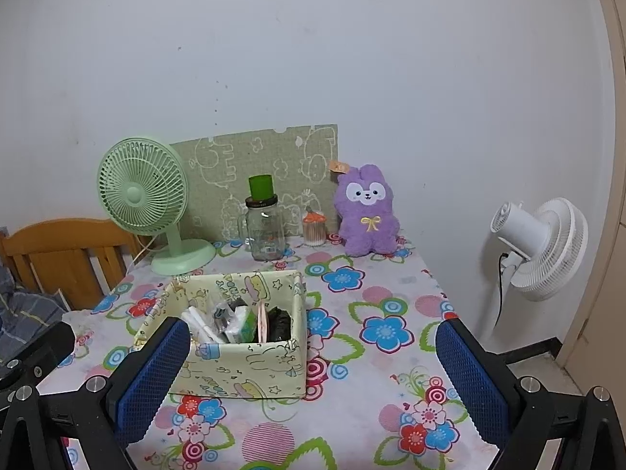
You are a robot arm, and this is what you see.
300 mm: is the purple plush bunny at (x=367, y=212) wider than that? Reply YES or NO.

NO

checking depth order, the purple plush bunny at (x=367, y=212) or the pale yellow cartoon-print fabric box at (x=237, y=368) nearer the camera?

pale yellow cartoon-print fabric box

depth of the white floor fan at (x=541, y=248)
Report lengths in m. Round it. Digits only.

0.59

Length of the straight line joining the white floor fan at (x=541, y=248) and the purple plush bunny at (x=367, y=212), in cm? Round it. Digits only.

48

